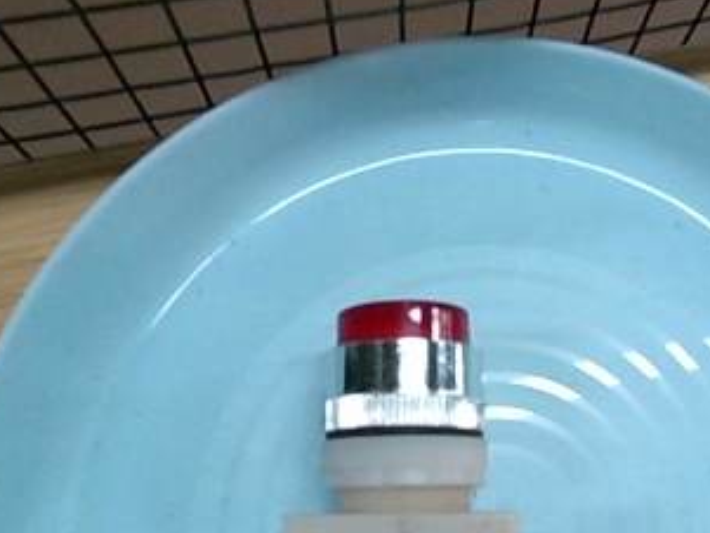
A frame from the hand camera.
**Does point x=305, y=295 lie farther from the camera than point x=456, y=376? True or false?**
True.

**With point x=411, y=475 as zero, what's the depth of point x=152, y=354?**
40 mm.

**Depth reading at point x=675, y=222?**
190 mm.

